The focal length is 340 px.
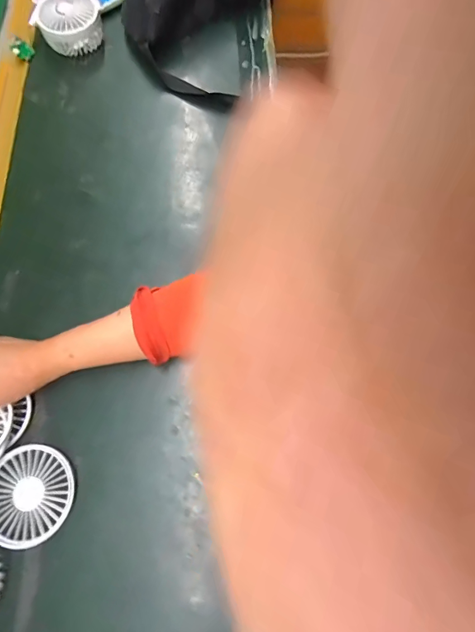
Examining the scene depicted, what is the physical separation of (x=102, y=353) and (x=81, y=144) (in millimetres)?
302

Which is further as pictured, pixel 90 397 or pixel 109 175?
pixel 109 175

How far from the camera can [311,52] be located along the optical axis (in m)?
0.628

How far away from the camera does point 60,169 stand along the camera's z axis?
428mm

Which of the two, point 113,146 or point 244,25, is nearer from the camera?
point 113,146

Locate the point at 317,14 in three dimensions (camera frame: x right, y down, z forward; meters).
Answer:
(0.138, -0.521, 0.566)

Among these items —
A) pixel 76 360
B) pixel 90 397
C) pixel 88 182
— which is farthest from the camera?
pixel 88 182

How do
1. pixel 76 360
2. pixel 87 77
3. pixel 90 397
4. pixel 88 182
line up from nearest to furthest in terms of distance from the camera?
pixel 76 360 < pixel 90 397 < pixel 88 182 < pixel 87 77

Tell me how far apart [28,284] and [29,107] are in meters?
0.271

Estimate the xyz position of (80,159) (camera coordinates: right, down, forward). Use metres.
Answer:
(-0.209, -0.209, 0.436)

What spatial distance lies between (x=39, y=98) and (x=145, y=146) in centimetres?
17.7

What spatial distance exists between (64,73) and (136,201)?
0.240m

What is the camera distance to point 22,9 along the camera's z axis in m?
0.503

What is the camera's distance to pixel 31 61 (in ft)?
1.564

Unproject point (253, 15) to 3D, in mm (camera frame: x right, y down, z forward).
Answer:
(24, -466, 507)

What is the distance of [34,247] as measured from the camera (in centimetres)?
40.9

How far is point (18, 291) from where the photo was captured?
15.61 inches

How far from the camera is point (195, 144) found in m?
0.462

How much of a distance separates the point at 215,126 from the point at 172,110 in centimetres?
7.1

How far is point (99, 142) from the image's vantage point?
44.8 cm

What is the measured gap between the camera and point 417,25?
1.813ft

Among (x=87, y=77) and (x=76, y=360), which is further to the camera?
(x=87, y=77)

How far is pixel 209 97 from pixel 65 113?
0.664ft
